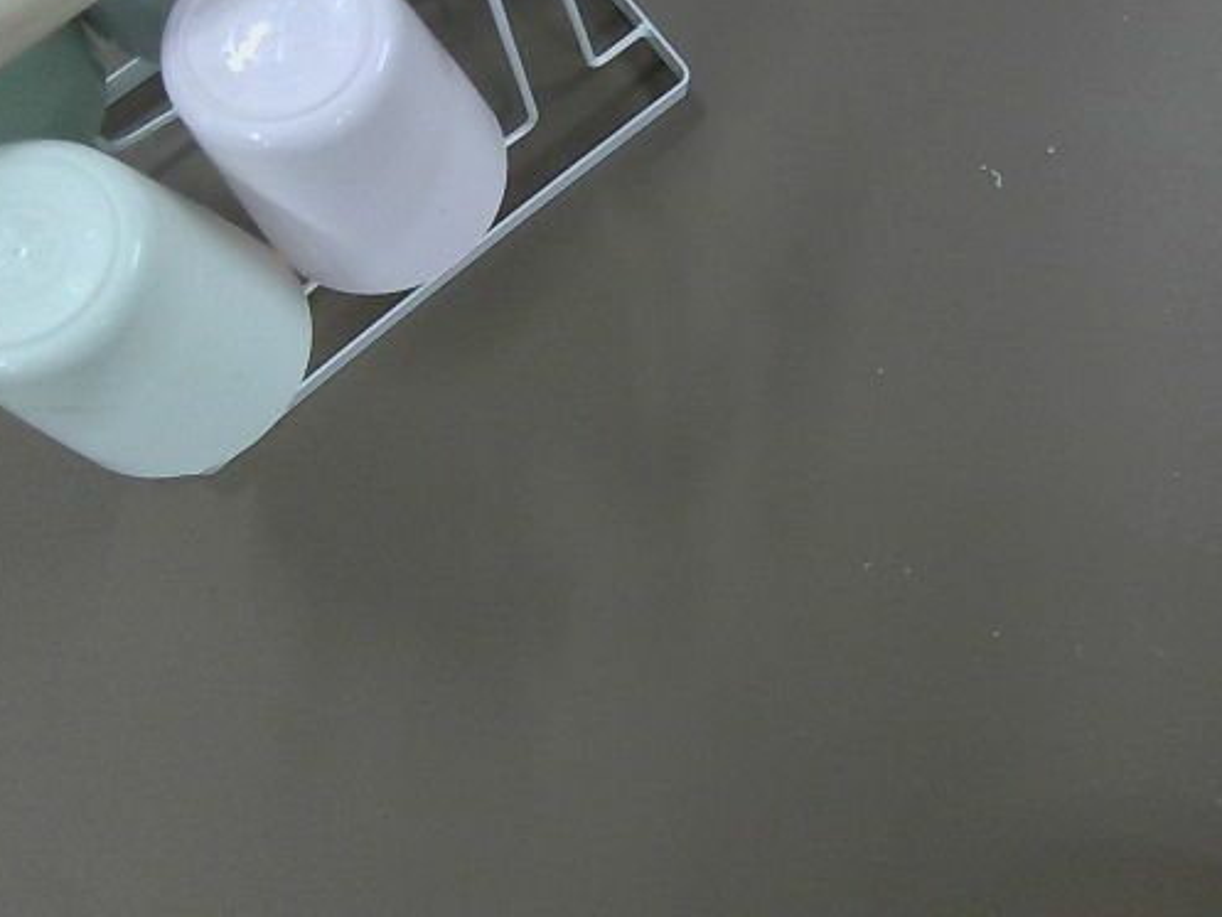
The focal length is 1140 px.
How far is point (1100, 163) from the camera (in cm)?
46.4
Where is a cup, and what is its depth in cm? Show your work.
Position in the image: (352, 136)
Opposite edges: (234, 189), (435, 39)
Apparent size = sqrt((435 - 234)^2 + (189 - 39)^2) = 251 px
Physical size ≈ 6.3 cm
Distance = focal length * physical size / apparent size = 1140 * 6.3 / 251 = 28.6 cm
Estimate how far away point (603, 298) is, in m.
0.429
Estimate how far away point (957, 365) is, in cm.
44.4
